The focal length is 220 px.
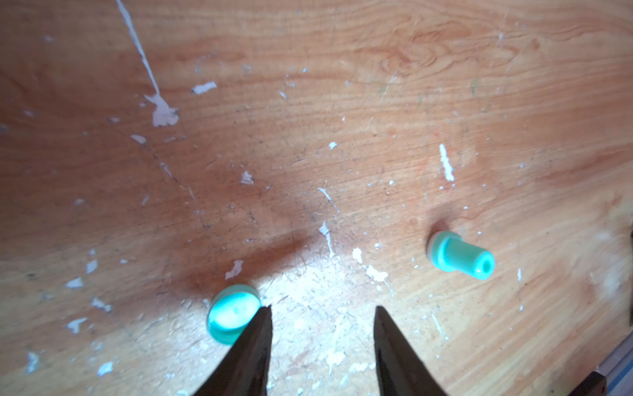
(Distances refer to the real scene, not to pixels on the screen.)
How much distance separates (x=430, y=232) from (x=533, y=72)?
6.48 inches

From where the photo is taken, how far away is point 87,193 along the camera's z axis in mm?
93

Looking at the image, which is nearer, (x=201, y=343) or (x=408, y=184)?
(x=201, y=343)

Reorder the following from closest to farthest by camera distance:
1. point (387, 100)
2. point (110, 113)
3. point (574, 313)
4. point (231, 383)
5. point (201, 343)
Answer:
1. point (231, 383)
2. point (110, 113)
3. point (201, 343)
4. point (387, 100)
5. point (574, 313)

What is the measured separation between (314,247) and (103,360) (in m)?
0.11

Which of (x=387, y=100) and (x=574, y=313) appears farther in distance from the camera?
(x=574, y=313)

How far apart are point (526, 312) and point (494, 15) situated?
257 millimetres

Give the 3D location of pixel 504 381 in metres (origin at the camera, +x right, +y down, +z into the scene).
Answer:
(0.186, 0.170, 0.220)

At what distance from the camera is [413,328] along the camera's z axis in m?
0.17

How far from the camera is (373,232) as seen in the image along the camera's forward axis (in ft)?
0.48

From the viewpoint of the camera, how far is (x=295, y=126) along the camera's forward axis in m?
0.12

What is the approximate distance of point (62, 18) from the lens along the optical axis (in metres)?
0.08

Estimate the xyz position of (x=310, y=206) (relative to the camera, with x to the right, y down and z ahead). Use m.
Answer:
(-0.003, 0.004, 0.128)

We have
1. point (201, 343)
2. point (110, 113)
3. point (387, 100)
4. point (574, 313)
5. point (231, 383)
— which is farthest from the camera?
point (574, 313)

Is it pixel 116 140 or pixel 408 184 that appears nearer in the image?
pixel 116 140

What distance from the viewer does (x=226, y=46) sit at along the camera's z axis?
10.4cm

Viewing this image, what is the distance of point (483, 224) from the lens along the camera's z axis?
18.4cm

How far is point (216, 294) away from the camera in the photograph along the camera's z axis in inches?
4.52

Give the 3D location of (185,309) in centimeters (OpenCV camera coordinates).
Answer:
(-6.4, 5.1, 11.1)

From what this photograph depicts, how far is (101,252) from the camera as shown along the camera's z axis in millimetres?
96

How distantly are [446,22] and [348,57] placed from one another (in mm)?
82

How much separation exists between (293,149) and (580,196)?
1.067ft

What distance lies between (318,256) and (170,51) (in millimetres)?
119
